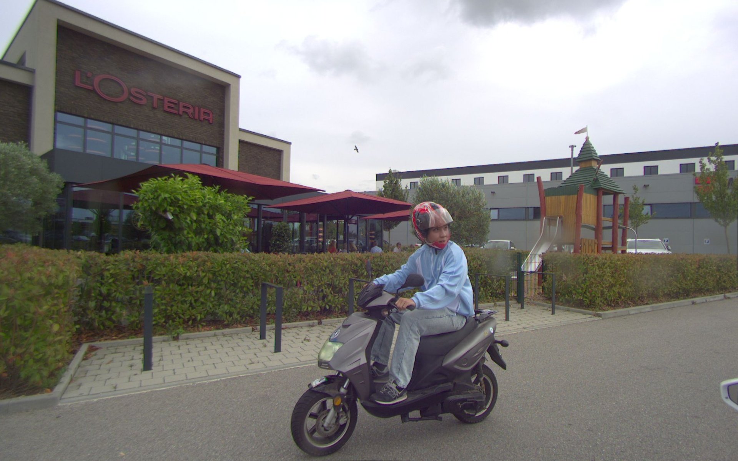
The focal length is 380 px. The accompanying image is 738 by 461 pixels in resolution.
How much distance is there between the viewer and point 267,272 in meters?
6.17

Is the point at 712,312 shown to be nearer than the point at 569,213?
Yes

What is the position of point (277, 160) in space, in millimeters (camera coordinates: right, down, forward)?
(-5477, -4085, 22004)

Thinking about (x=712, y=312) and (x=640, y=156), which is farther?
(x=640, y=156)

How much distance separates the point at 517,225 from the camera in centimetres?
3548

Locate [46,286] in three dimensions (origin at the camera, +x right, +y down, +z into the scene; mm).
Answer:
(-3561, 559, 4139)

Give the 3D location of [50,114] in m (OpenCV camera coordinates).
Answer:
(-11.81, -4.21, 13.90)

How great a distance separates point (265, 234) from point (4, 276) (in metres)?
13.6

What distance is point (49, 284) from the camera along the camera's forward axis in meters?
3.90

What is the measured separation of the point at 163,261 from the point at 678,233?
36520mm

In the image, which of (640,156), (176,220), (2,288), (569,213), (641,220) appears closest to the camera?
(2,288)

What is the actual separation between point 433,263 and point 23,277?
3774 mm

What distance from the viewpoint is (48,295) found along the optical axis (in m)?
3.75

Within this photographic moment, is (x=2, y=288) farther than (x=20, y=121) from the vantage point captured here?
No

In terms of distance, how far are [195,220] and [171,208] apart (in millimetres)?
490

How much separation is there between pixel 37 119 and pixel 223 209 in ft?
37.7

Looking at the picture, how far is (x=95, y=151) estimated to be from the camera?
11.4 metres

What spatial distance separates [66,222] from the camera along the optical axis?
36.1 feet

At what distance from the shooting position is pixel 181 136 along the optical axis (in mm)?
17858

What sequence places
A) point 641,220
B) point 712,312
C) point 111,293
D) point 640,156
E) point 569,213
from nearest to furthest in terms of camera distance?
point 111,293, point 712,312, point 569,213, point 641,220, point 640,156

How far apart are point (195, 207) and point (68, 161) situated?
24.3 feet

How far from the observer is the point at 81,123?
14.8 metres

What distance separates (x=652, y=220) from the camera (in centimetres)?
3045
